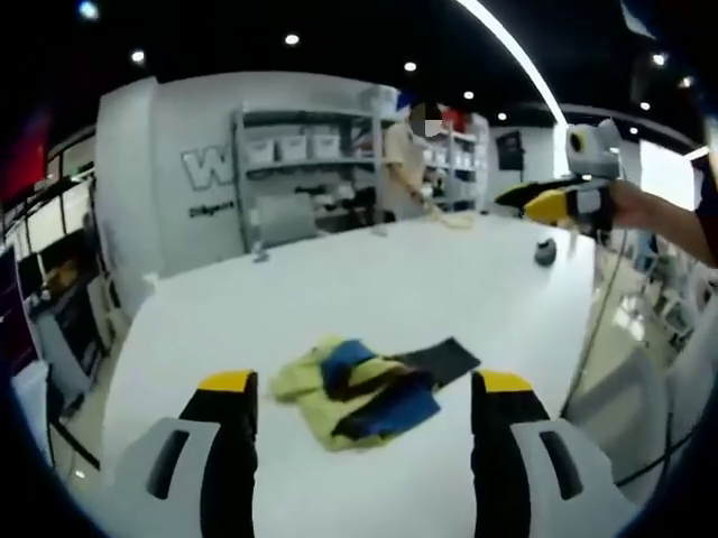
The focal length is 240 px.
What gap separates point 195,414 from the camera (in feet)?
0.196

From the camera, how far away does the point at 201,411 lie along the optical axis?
0.202ft

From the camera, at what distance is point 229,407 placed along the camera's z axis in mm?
69
